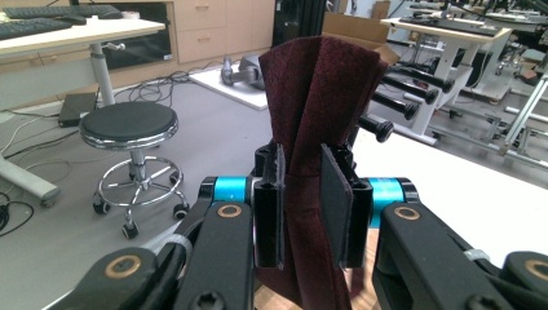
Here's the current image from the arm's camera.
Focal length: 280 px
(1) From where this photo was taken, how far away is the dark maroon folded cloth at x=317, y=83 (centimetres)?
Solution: Approx. 10.6 centimetres
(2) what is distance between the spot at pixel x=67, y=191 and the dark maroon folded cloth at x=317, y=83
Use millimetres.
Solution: Approx. 1470 millimetres
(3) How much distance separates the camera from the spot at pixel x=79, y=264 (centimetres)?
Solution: Approx. 94.7 centimetres
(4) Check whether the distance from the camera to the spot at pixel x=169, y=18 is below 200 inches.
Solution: Yep
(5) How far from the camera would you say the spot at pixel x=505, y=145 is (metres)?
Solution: Approx. 1.698 metres
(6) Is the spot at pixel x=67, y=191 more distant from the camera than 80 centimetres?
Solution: Yep
